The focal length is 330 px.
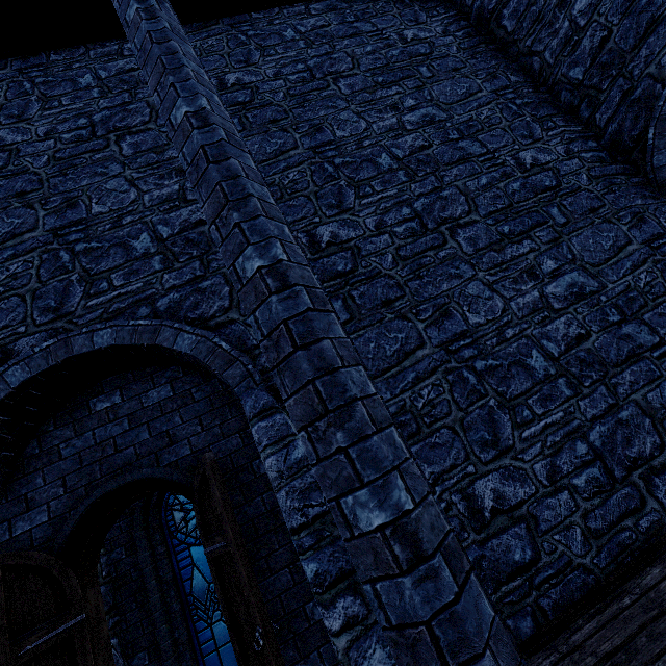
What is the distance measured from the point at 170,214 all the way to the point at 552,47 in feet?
22.1

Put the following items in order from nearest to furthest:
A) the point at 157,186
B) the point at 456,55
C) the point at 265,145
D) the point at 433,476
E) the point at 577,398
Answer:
1. the point at 433,476
2. the point at 577,398
3. the point at 157,186
4. the point at 265,145
5. the point at 456,55

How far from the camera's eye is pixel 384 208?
4598mm

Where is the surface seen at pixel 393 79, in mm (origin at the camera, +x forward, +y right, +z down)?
(5734, 1048, -4364)

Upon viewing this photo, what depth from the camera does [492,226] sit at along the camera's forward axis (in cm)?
458

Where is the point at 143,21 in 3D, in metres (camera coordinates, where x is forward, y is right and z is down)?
(2.90, -1.65, -2.71)

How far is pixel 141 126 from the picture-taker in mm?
4973

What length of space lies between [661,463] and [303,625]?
4.02 metres

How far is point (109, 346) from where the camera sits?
3.55 meters

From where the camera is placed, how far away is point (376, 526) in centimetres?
150

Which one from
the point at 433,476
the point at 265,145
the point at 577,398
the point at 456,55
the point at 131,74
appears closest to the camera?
the point at 433,476

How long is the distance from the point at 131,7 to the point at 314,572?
5218 millimetres

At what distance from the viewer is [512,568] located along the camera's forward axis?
301 cm

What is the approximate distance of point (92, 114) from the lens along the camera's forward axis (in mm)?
5012

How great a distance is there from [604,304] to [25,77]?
912 cm

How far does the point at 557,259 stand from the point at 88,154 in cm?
661

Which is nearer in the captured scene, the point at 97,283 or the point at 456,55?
the point at 97,283

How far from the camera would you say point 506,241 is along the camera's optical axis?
177 inches

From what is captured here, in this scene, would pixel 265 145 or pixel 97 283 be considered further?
pixel 265 145

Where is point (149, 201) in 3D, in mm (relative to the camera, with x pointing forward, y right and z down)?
(4426, -2441, -1750)

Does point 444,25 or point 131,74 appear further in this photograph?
point 444,25

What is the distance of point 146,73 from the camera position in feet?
9.37

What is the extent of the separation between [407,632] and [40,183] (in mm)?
6140
